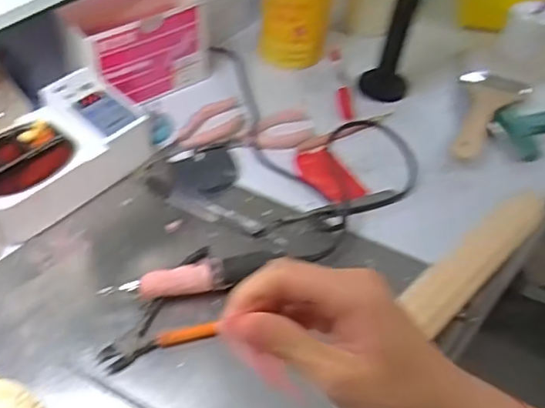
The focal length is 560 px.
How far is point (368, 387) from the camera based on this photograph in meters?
0.276

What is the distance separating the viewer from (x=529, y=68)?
2.510 feet

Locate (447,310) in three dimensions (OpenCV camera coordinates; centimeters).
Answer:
(15.1, 9.8, 53.5)

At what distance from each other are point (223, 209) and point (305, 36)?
0.862ft

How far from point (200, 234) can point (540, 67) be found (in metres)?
0.472

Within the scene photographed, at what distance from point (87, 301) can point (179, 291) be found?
0.283 ft

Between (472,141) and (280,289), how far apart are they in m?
0.411

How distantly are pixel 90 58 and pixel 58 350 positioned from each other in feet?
1.065

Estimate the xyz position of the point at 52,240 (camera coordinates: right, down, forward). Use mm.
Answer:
(-215, 35, 524)

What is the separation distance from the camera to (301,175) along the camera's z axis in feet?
2.016

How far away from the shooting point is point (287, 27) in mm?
712

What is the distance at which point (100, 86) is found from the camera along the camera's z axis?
1.960 ft

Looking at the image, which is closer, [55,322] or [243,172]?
[55,322]

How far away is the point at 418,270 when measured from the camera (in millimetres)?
543

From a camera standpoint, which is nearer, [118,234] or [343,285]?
[343,285]

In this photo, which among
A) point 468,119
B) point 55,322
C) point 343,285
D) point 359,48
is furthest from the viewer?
point 359,48

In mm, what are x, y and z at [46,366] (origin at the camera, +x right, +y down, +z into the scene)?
(-185, 133, 426)

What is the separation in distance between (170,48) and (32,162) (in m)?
0.219

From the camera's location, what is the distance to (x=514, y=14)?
741 mm

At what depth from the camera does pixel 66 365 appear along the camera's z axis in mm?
428

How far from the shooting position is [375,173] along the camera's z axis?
63.0cm

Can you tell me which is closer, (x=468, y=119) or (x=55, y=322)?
(x=55, y=322)

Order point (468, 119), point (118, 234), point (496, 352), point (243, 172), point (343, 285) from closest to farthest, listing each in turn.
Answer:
1. point (343, 285)
2. point (118, 234)
3. point (243, 172)
4. point (468, 119)
5. point (496, 352)
